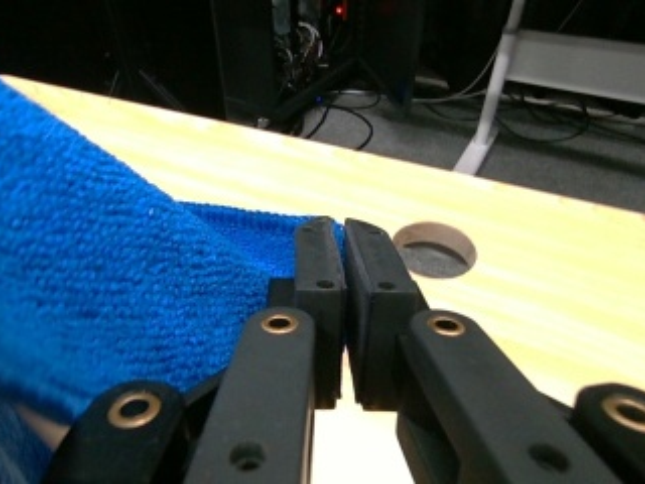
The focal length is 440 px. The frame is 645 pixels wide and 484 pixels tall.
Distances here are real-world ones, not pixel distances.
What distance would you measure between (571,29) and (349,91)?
816 mm

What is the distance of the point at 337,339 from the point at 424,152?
5.003 feet

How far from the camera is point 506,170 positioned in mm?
1437

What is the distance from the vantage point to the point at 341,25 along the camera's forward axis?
178.4 cm

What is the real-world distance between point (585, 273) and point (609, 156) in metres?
1.506

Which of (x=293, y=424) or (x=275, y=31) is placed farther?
(x=275, y=31)

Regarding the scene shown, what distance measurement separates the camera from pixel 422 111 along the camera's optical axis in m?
1.738

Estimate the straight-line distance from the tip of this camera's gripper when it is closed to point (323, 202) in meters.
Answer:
0.193

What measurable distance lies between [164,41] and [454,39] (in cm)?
107.9

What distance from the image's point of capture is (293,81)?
5.297 ft

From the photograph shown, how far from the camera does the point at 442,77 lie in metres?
1.825

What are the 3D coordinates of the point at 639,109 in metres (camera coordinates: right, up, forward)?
(1.118, 0.466, 1.588)

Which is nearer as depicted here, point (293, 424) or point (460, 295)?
point (293, 424)

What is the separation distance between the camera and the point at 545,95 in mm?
1714

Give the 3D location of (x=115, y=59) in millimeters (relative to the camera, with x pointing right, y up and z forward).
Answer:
(-634, 561, 1309)

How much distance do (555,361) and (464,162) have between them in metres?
1.299

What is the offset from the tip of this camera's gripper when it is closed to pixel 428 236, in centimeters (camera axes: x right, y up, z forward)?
(6.2, 1.0, 16.4)

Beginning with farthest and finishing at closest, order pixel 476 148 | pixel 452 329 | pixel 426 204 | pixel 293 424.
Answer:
pixel 476 148 > pixel 426 204 > pixel 452 329 > pixel 293 424

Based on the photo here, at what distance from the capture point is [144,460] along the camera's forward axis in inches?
1.87

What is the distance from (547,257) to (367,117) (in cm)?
153.6

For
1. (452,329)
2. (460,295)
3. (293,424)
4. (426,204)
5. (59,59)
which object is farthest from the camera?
(59,59)

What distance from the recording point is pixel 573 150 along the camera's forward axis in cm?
152.0

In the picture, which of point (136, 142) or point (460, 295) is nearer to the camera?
point (460, 295)

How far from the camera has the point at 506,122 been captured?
1.665m

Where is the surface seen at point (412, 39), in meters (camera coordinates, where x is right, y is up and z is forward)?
(0.268, 0.608, 1.323)

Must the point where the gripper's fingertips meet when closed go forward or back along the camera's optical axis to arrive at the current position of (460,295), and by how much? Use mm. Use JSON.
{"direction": "forward", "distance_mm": 127}

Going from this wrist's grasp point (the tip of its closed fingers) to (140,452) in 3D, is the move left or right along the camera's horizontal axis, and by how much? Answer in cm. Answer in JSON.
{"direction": "left", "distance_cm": 2.4}
